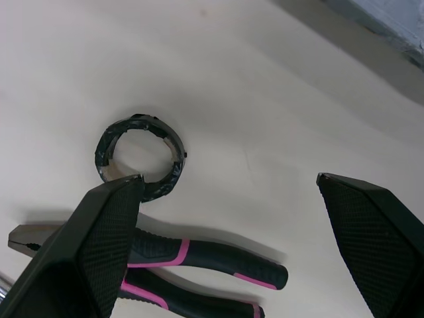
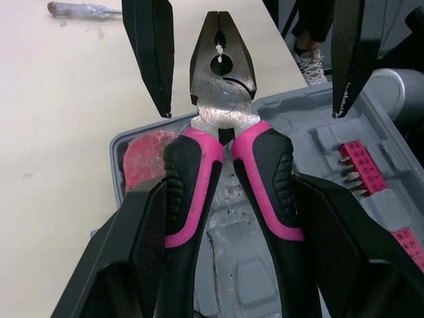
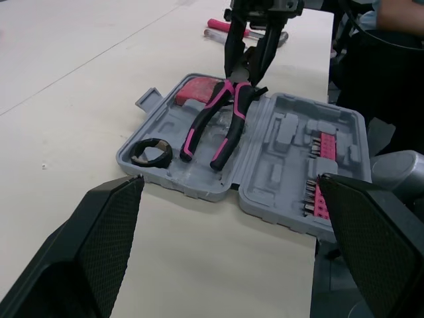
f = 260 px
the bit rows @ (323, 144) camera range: 29.4 cm
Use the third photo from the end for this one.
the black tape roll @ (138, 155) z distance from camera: 14.4 cm
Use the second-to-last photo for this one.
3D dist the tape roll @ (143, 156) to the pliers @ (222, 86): 13.3 cm
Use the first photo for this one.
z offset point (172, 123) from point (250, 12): 2.3 cm
